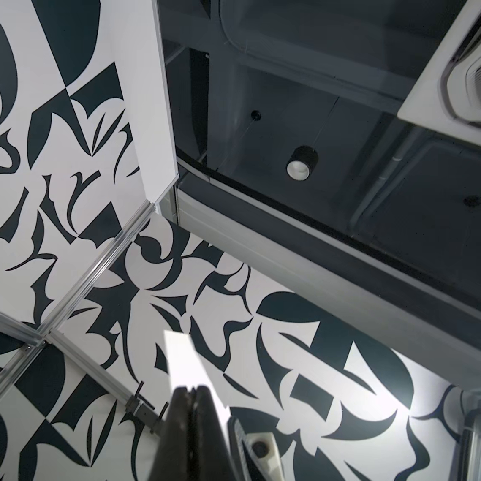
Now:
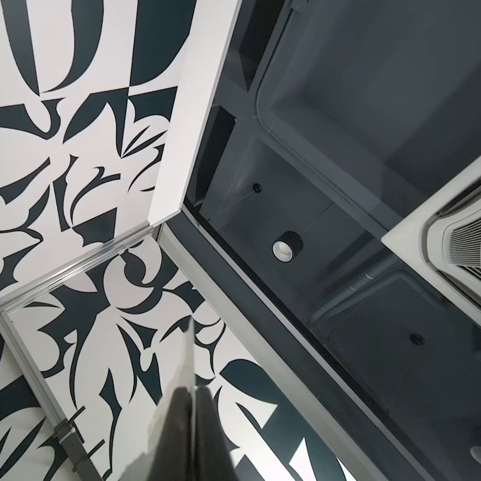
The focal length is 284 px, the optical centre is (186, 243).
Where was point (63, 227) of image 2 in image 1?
[70, 239]
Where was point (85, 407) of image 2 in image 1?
[143, 381]
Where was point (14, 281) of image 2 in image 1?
[50, 300]
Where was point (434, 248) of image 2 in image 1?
[459, 99]
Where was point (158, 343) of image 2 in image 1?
[192, 306]
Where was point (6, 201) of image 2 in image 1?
[8, 239]
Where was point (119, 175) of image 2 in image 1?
[99, 172]
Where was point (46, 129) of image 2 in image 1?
[8, 164]
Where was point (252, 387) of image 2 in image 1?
[291, 313]
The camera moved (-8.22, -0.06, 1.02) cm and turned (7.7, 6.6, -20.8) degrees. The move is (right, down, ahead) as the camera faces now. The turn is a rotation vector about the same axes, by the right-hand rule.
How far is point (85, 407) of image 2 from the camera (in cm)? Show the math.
In image 1: (143, 381)
Lens distortion: small, but non-square pixels can throw off triangulation
Estimated depth ≈ 67.7 cm
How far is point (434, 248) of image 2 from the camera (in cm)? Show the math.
In image 1: (459, 99)
Lens distortion: small, but non-square pixels can throw off triangulation
Estimated depth ≈ 127.1 cm
